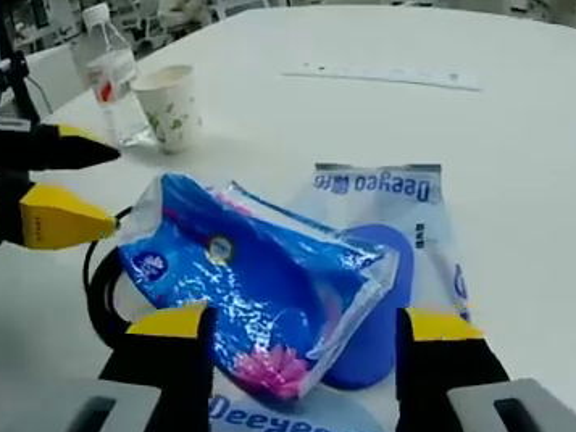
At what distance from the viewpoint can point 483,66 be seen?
43.0 cm

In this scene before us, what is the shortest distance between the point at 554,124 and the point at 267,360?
385 mm

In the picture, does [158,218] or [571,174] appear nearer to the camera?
[158,218]

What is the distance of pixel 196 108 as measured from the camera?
342 mm

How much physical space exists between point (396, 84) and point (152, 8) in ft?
13.675

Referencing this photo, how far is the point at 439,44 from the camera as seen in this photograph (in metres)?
0.523

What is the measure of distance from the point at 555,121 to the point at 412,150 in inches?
8.02

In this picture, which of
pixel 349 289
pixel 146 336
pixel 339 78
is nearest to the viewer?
pixel 146 336

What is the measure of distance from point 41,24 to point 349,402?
628.6 cm

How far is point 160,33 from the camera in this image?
3425 mm

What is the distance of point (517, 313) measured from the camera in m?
0.169

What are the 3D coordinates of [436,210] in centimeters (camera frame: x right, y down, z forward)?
(10.5, -0.1, 22.5)

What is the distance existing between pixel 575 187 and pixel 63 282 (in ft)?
1.479

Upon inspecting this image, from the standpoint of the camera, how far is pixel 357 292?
14.1 cm

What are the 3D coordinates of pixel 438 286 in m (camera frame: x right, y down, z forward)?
(0.088, 0.045, 0.187)

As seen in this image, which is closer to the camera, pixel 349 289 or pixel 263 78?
pixel 349 289

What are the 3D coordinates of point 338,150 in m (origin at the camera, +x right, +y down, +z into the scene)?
(0.048, -0.062, 0.318)

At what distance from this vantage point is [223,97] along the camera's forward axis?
1.484ft

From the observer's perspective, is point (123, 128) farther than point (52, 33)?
No

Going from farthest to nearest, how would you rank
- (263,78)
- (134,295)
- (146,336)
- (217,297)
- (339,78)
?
(263,78) → (339,78) → (134,295) → (217,297) → (146,336)

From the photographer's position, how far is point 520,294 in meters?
0.177

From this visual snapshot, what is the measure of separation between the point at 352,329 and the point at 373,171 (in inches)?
5.83

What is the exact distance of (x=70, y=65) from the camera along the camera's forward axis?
160.8 cm
